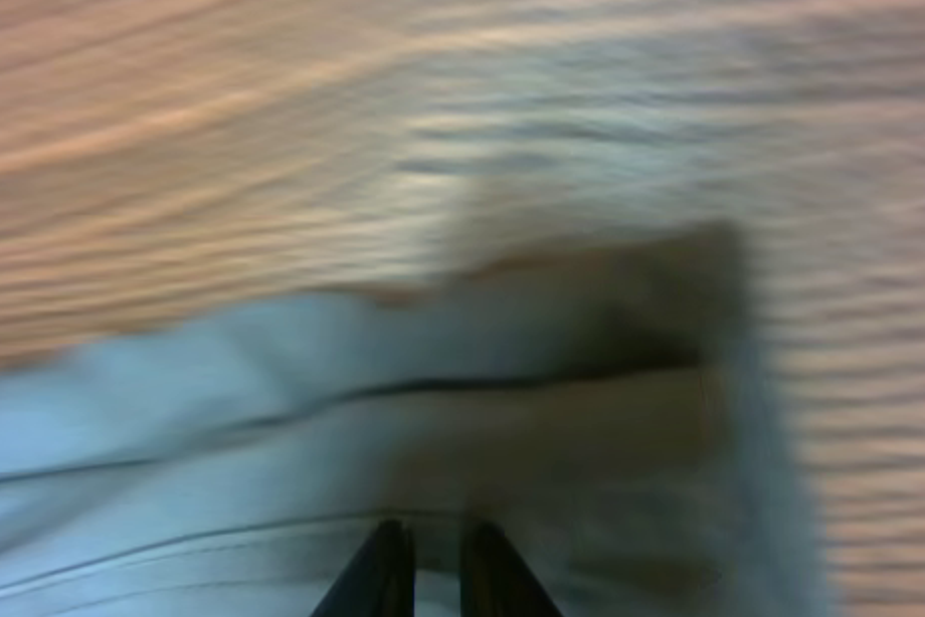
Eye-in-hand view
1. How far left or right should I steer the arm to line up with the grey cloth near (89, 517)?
left: 0.066 m
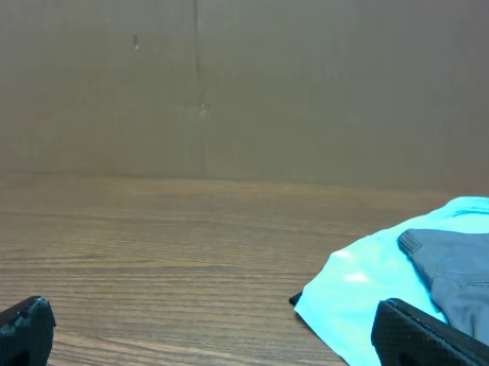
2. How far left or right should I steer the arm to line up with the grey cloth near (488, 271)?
right: 0.277 m
